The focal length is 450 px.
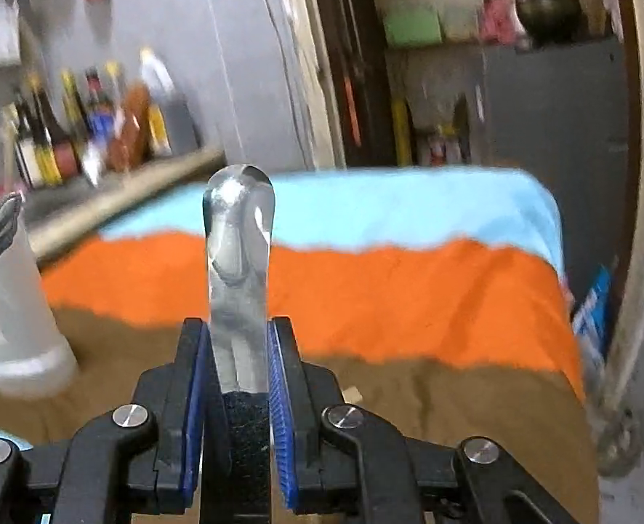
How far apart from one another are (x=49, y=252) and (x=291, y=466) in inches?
23.32

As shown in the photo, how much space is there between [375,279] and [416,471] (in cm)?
29.0

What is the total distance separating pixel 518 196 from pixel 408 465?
417 millimetres

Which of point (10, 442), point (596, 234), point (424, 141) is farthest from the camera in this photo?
point (424, 141)

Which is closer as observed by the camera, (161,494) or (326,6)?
(161,494)

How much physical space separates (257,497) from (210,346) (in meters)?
0.041

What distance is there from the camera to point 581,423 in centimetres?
21.0

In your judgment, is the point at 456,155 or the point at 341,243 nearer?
the point at 341,243

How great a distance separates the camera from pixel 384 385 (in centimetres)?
24.7

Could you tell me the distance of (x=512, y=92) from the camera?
105.0 cm

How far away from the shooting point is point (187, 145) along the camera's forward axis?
3.006 ft

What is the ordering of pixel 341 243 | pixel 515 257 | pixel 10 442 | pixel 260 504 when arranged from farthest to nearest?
pixel 341 243
pixel 515 257
pixel 260 504
pixel 10 442

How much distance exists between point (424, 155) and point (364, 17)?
2.288 feet

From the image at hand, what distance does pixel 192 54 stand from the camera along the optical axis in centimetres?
87.4

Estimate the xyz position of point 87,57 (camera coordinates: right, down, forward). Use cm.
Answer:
(-58.7, -52.3, 94.4)

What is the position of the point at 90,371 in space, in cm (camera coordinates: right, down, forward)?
(-16.2, 8.3, 28.4)

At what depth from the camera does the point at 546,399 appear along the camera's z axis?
0.221 metres

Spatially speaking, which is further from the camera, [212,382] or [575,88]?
[575,88]

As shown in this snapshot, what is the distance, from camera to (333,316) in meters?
0.324

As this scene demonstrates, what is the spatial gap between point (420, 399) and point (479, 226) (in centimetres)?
21.7

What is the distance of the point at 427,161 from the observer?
1924mm

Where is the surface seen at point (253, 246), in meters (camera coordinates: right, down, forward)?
(-0.019, -0.004, 0.125)

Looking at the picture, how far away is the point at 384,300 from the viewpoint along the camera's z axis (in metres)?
0.334
